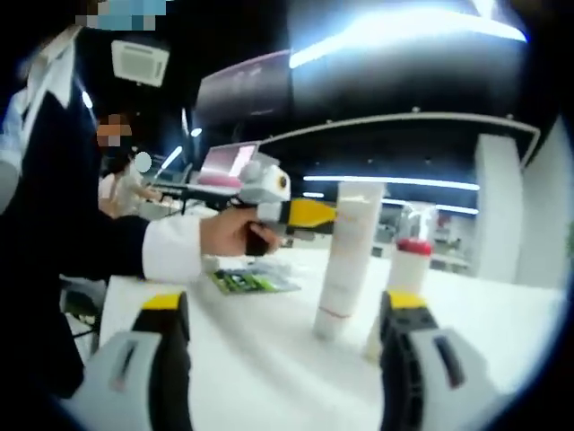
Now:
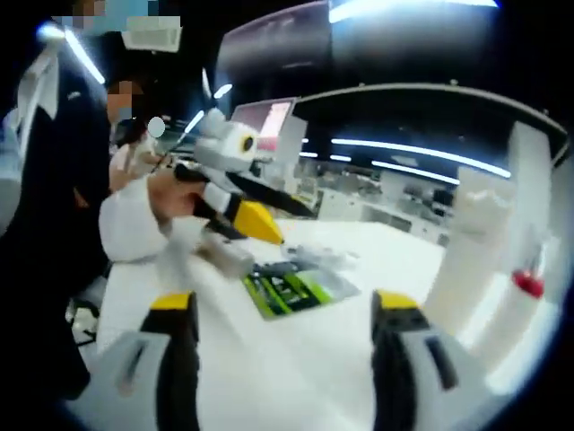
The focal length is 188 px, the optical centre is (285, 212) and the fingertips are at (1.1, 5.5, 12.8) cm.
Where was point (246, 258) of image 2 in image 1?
[213, 259]
